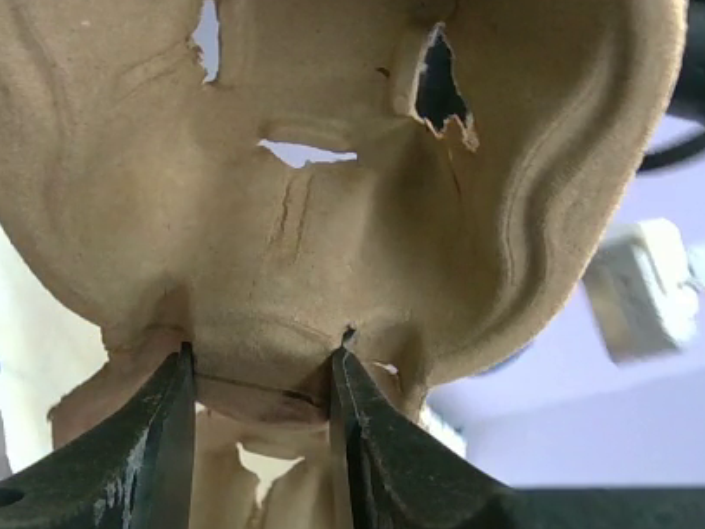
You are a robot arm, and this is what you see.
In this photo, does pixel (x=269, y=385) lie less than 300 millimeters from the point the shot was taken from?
Yes
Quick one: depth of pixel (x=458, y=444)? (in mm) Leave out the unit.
975
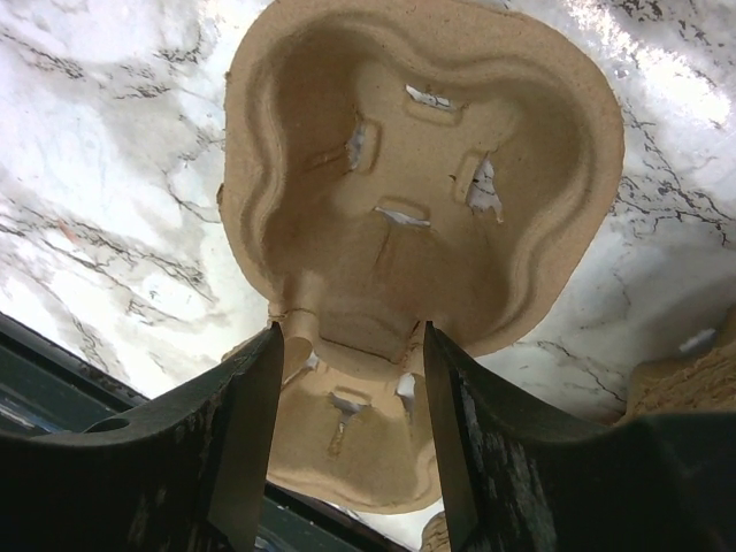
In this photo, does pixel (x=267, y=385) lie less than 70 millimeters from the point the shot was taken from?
No
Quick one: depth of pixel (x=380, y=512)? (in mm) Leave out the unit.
205
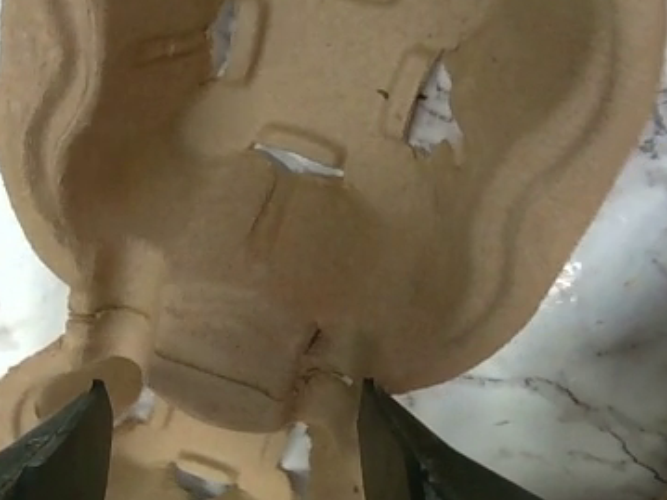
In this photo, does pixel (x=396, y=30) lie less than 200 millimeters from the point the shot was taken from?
Yes
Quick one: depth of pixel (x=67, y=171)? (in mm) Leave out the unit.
127
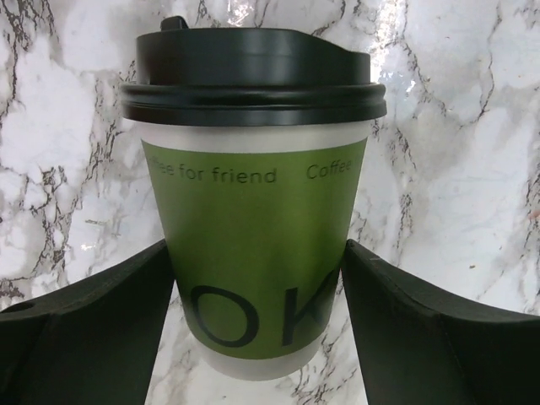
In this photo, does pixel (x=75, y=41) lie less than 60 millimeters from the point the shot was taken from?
No
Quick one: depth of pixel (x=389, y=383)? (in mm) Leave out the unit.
91
